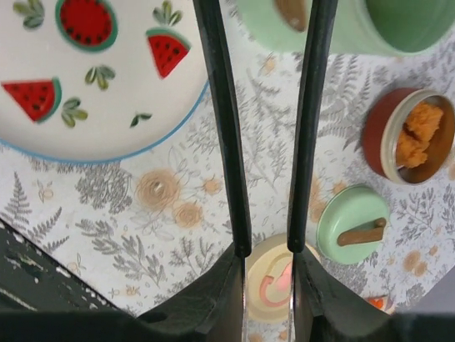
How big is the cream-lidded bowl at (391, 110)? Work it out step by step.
Actual span: about 10.8 cm
Opposite edges: (389, 179), (428, 90)
Span in the image = sqrt((428 - 389)^2 + (179 - 90)^2) = 97 px
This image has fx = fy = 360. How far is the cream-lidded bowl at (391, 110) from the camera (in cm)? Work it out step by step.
Distance from the camera = focal length * actual span / span in the image = 360 * 10.8 / 97 = 40.1 cm
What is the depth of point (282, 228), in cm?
43.9
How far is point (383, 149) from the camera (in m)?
0.41
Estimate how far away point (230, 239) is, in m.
0.41
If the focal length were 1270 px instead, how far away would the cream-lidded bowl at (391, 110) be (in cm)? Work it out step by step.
Distance from the camera = focal length * actual span / span in the image = 1270 * 10.8 / 97 = 141.4 cm
